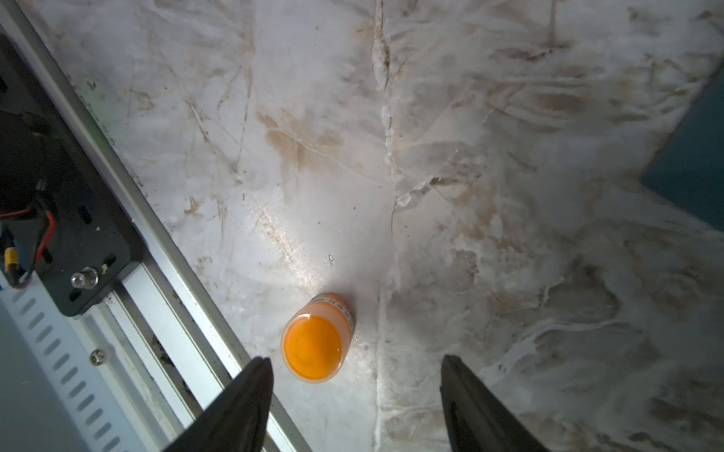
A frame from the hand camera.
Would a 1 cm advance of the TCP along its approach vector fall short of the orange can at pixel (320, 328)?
yes
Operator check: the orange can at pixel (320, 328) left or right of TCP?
left
